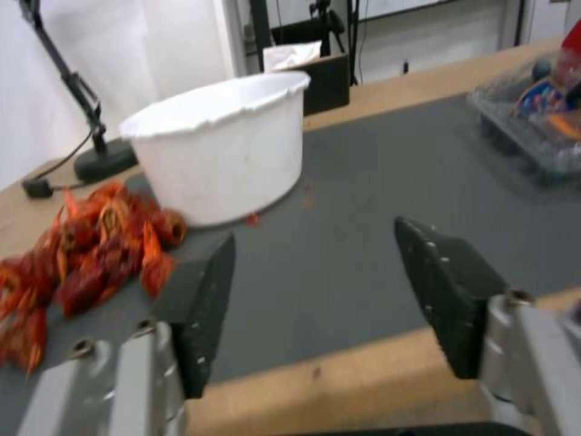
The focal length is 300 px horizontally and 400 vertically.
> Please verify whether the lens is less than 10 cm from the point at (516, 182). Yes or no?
no
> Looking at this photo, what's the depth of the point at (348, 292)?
21.6 cm
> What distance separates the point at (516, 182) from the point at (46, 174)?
84.9 cm
